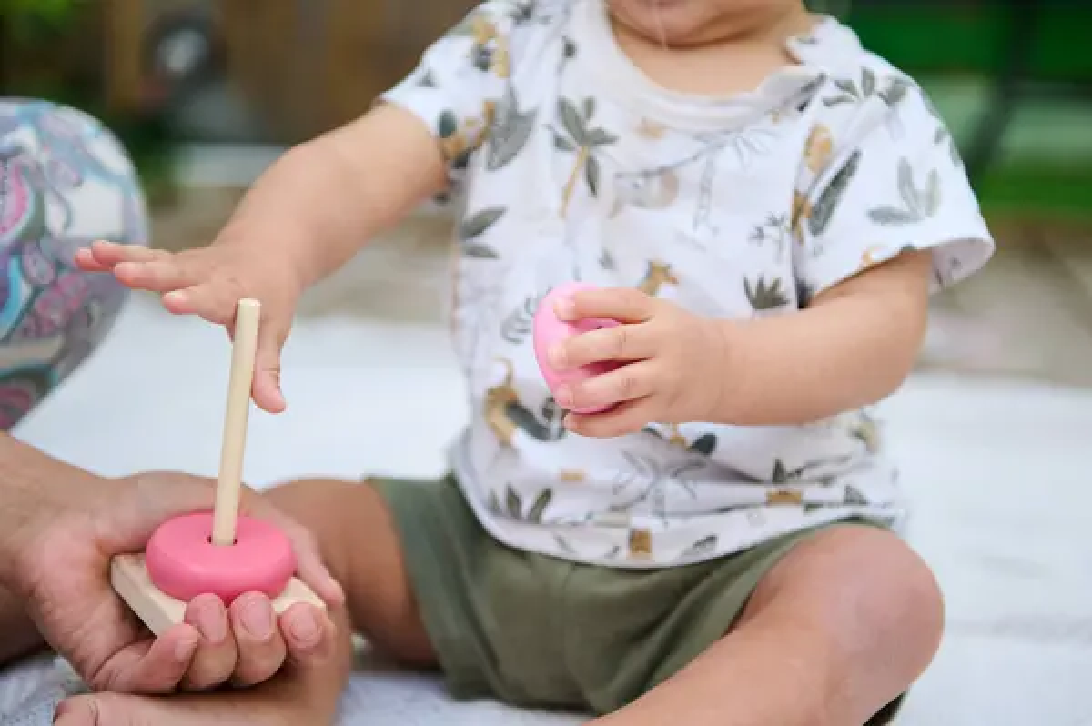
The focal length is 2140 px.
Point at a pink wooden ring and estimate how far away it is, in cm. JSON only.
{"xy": [219, 564], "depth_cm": 83.2}
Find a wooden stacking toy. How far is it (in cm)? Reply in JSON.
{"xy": [221, 530], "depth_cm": 84.6}
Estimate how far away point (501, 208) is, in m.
1.02
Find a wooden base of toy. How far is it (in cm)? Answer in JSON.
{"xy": [173, 608], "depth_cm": 82.5}
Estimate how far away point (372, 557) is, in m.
1.01
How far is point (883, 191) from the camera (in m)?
0.95
